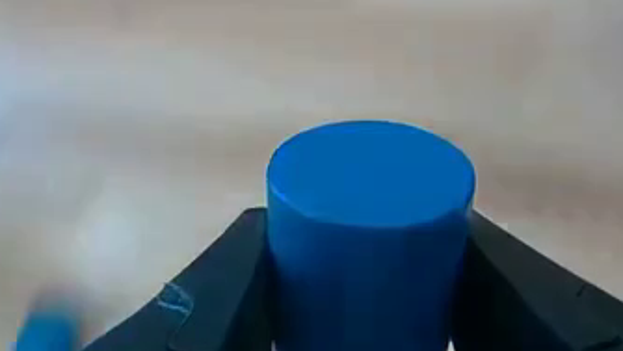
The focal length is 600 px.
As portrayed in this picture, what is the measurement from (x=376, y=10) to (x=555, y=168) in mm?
118

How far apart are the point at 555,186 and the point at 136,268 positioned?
8.91 inches

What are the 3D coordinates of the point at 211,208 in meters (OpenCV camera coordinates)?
(-0.055, 0.018, 0.333)

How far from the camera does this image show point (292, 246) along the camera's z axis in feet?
0.28

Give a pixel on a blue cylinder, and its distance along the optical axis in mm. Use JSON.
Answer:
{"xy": [369, 253], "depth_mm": 81}

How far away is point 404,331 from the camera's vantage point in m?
0.09

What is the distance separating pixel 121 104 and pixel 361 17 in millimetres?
150

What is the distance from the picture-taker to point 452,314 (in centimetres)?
9.6

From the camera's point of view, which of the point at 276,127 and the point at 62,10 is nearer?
the point at 276,127

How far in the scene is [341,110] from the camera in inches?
12.32

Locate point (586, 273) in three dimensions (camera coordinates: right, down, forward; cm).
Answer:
(12.3, 4.4, 27.3)

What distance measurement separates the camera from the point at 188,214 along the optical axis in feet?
1.11

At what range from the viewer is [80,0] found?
36.9 centimetres

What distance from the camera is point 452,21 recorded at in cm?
29.7

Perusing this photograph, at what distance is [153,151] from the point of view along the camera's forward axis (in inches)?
13.64

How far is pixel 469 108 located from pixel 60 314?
10.27 inches

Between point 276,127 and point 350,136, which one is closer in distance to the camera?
point 350,136

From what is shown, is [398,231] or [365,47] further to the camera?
[365,47]
